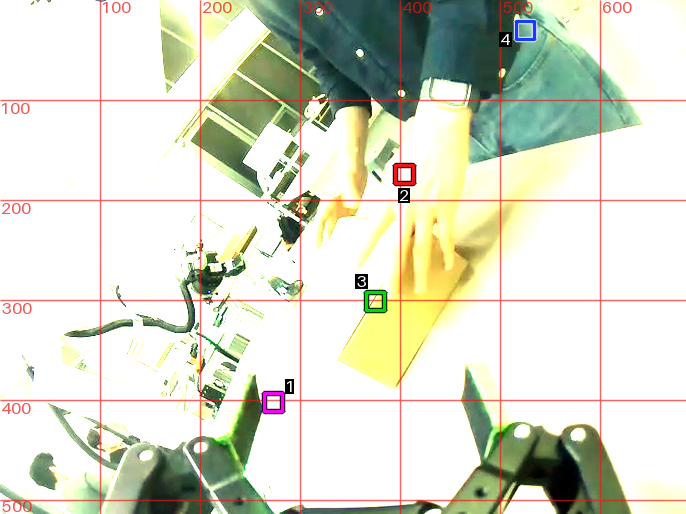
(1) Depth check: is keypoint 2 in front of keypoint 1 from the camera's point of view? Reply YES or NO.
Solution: YES.
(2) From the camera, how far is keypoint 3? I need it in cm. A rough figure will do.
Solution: 44 cm.
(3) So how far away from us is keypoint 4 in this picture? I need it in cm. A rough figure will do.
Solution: 45 cm.
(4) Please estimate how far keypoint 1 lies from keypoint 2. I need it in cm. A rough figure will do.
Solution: 54 cm.
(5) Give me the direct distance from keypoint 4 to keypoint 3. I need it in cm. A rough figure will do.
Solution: 45 cm.
